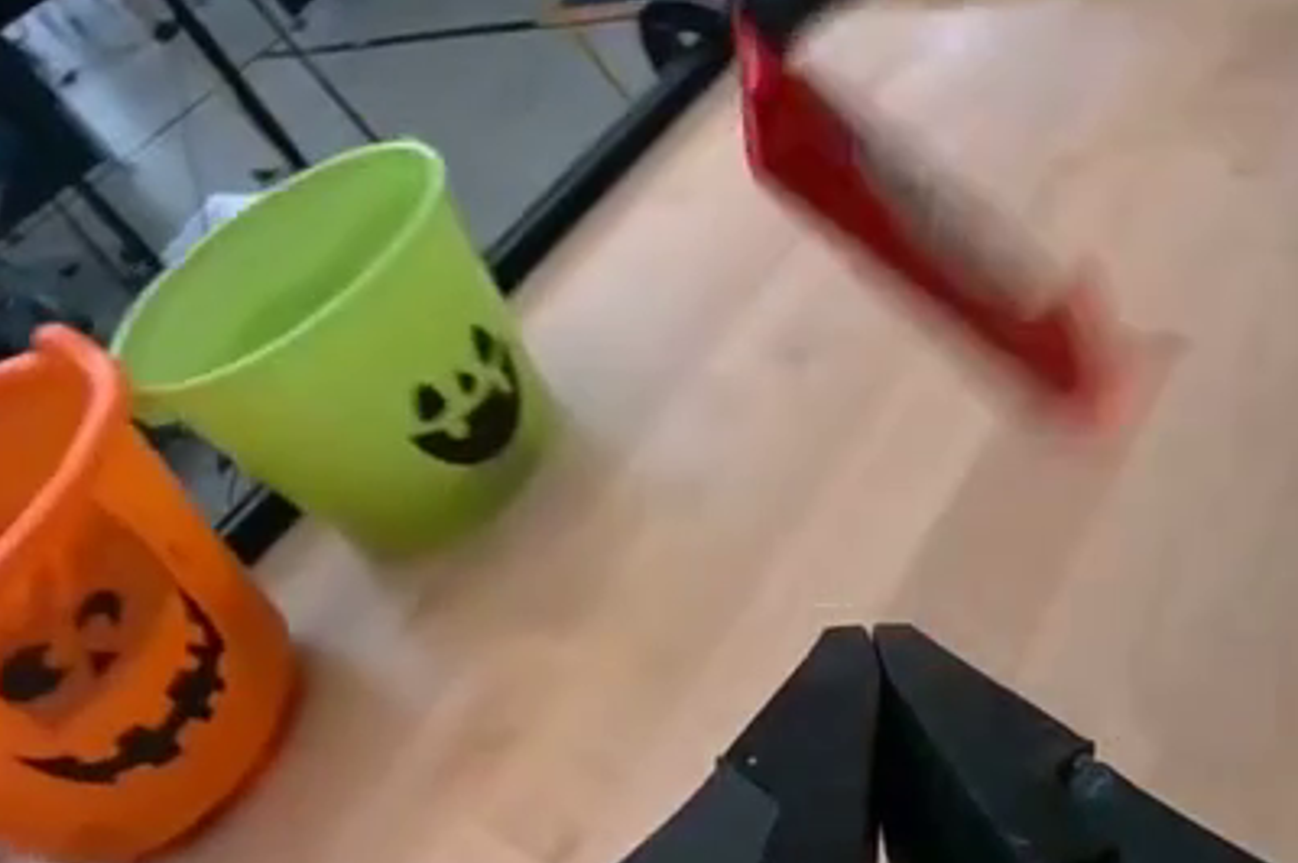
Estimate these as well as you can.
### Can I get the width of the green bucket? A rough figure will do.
around 12 cm

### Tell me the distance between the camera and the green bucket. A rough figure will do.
around 36 cm

